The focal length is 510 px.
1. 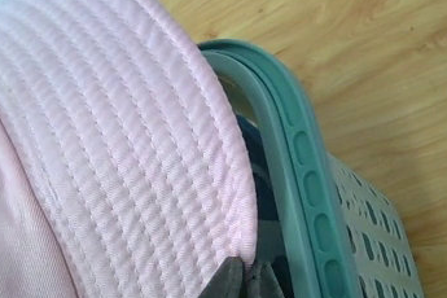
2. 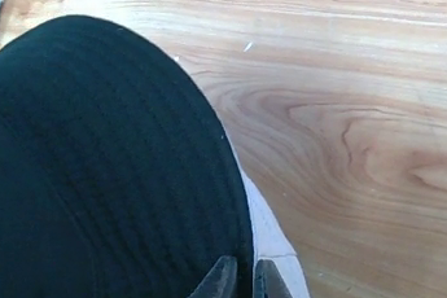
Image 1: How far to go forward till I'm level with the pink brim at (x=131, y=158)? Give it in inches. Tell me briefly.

1.7 inches or so.

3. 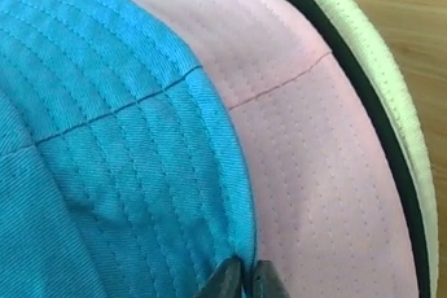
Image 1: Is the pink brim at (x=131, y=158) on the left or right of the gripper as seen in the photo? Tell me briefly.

Left, that's it.

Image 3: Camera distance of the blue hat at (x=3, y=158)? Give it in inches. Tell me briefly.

About 5.0 inches.

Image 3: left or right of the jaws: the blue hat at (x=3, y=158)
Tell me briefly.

Left.

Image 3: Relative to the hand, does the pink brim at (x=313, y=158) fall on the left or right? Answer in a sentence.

I'd say right.

